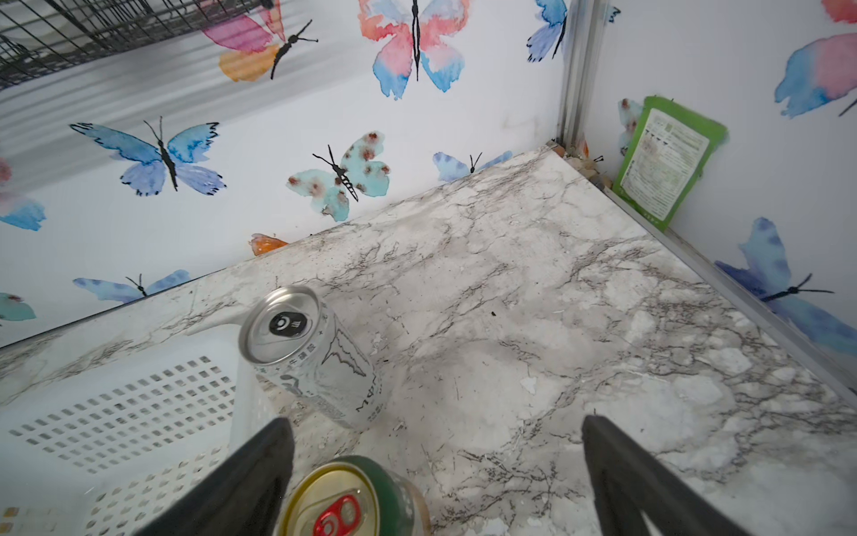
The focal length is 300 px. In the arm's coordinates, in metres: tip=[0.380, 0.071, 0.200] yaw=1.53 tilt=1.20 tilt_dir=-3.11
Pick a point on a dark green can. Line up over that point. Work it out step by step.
Dark green can: pixel (342, 502)
Going straight down, the gripper lands at: (477, 508)
Offset right in the image ≈ -0.062 m
Offset up in the image ≈ -0.007 m
Image right, in the arm's axes = (cos(yaw), sin(yaw)) = (cos(1.53), sin(1.53)) = (0.041, 0.999)
Image up, in the arm's axes = (-sin(yaw), cos(yaw)) = (-0.999, 0.041)
Move = offset right × image right + offset up × image up = -0.062 × (0.041, 0.999) + (-0.007) × (-0.999, 0.041) = (0.004, -0.062) m
New position = tip + move = (0.380, 0.071) + (0.004, -0.062) = (0.384, 0.009) m
Length of the move = √(0.004² + (-0.062)²) = 0.062 m
Lined up before moving (within 0.02 m)? 0.062 ≥ 0.02, so no
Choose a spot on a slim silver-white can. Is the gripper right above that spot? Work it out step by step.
Slim silver-white can: pixel (309, 358)
Going straight down, the gripper lands at: (477, 508)
Offset right in the image ≈ -0.087 m
Offset up in the image ≈ 0.058 m
Image right, in the arm's axes = (cos(yaw), sin(yaw)) = (cos(1.53), sin(1.53)) = (0.041, 0.999)
Image up, in the arm's axes = (-sin(yaw), cos(yaw)) = (-0.999, 0.041)
Move = offset right × image right + offset up × image up = -0.087 × (0.041, 0.999) + 0.058 × (-0.999, 0.041) = (-0.062, -0.085) m
New position = tip + move = (0.380, 0.071) + (-0.062, -0.085) = (0.318, -0.014) m
Length of the move = √((-0.062)² + (-0.085)²) = 0.105 m
Lined up (within 0.02 m)? 0.105 ≥ 0.02, so no
